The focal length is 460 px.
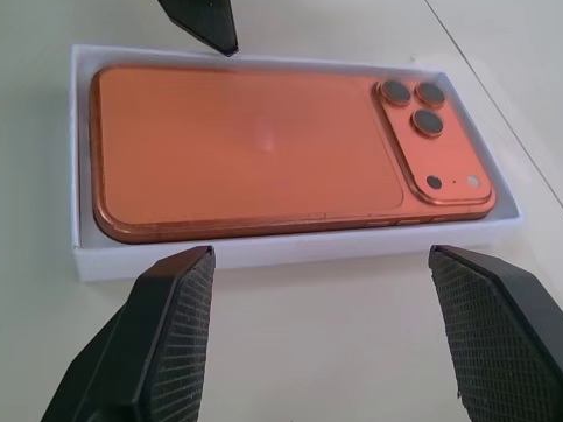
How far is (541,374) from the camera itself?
6.0cm

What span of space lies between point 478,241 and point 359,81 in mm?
97

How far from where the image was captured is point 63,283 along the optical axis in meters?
0.16

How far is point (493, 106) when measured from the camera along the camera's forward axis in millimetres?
289

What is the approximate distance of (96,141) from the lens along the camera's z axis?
0.547 feet

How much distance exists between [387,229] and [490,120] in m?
0.14

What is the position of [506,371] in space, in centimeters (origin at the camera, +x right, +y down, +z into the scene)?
(3.4, 2.4, 6.8)

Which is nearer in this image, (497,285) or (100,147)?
(497,285)

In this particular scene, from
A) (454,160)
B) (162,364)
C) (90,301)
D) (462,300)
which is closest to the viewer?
(162,364)

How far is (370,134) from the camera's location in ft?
0.69

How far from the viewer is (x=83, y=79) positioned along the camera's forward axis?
0.619 ft

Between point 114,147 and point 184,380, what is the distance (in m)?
0.12

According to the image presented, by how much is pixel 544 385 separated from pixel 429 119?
0.18 metres

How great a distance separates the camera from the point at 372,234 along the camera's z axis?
0.597 feet

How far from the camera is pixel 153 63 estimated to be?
0.20 metres

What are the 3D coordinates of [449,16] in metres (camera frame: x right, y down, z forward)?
(0.121, -0.140, 0.335)

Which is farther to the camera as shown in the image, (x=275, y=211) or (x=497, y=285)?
(x=275, y=211)
